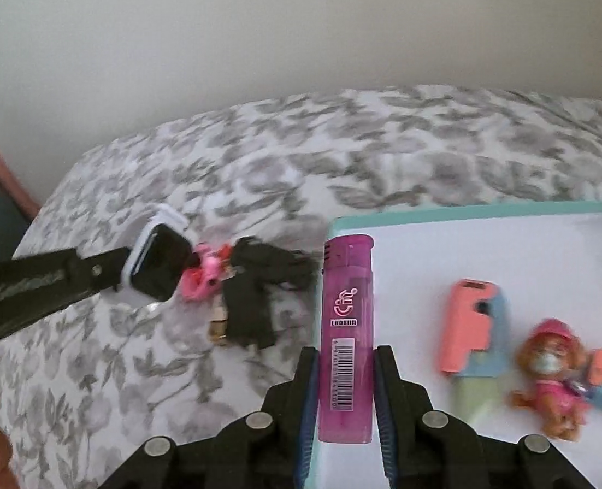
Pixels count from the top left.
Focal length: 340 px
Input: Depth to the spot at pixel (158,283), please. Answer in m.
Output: 0.151 m.
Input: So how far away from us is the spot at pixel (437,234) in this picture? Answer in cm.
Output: 26.8 cm.
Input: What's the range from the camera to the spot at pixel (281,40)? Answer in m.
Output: 0.481 m.
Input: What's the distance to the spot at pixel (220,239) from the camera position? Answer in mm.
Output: 362 mm.
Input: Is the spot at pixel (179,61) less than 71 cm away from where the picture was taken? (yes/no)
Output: Yes.
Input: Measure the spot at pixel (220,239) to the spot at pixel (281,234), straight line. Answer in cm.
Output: 7.3 cm.
